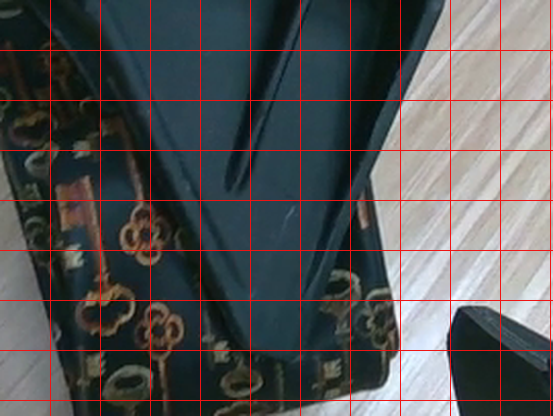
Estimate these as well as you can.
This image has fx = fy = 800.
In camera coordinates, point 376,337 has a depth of 176mm.
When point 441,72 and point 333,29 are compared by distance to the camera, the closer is point 333,29.
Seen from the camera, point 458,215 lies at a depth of 236mm.
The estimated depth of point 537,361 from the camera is 114mm.
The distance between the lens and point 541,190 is 247mm.
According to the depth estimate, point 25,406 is 188mm from the camera.
